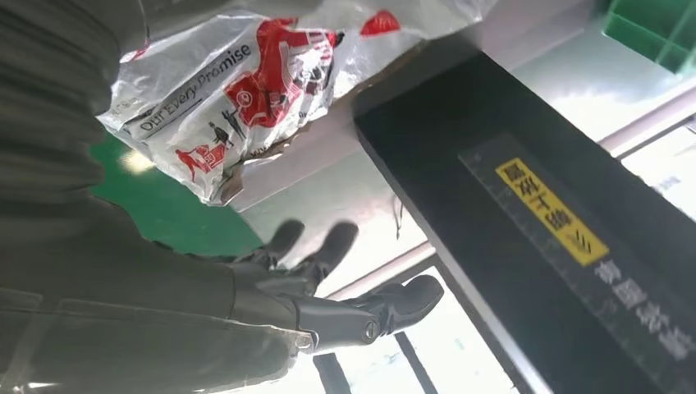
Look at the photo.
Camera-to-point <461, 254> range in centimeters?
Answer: 24.2
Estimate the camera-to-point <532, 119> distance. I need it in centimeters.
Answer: 27.5
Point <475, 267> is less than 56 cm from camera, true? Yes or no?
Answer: Yes
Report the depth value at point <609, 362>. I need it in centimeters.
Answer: 19.5
